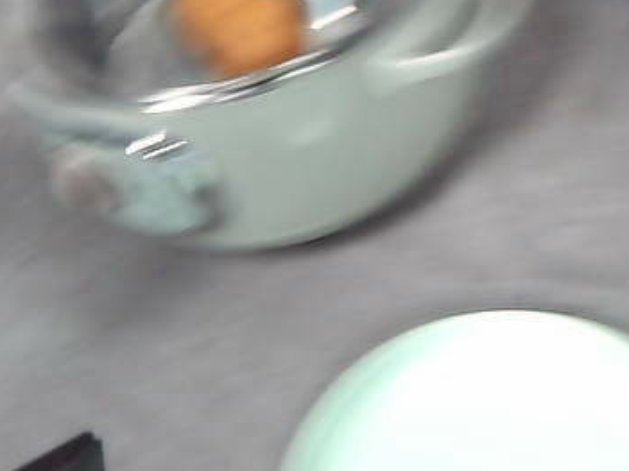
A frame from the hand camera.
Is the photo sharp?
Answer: No, the photo is noticeably blurred, and the pale round object at the bottom right is overexposed.
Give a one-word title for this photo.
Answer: Cookware
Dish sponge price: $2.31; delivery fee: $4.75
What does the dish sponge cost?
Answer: It costs $2.31
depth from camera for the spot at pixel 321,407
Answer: The camera is 38.4 cm from the spot at pixel 321,407.
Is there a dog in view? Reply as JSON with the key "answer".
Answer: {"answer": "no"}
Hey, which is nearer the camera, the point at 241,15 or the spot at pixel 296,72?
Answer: The spot at pixel 296,72 is closer.
